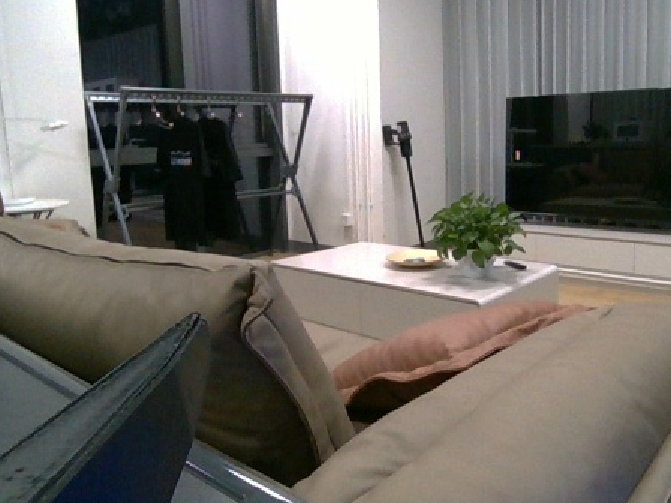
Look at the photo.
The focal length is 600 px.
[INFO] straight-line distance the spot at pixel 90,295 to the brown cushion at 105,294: 3.0 cm
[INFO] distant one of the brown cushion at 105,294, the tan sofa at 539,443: The brown cushion
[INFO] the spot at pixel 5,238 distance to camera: 104.3 cm
